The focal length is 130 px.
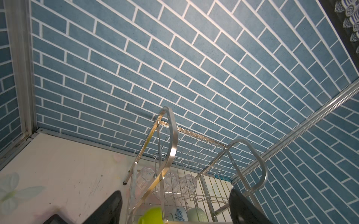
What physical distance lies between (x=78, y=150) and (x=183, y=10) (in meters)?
0.63

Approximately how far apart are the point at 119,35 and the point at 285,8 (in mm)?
515

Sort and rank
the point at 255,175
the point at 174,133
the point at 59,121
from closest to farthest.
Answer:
the point at 174,133 < the point at 59,121 < the point at 255,175

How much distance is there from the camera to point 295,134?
0.73 metres

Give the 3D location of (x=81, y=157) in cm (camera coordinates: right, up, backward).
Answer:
(-39.1, -13.4, -52.6)

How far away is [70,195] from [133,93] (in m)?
0.39

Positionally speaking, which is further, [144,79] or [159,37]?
[144,79]

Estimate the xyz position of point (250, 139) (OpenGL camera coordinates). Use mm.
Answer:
(451, -97, -744)

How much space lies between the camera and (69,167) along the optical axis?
0.48 m

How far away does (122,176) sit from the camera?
1.832 feet

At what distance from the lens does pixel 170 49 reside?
42.1 cm

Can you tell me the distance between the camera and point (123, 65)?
435 millimetres

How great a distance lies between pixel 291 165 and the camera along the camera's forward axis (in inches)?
28.10

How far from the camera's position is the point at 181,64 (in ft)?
1.49

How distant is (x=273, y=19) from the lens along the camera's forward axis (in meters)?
0.40

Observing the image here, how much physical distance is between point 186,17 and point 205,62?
145 millimetres
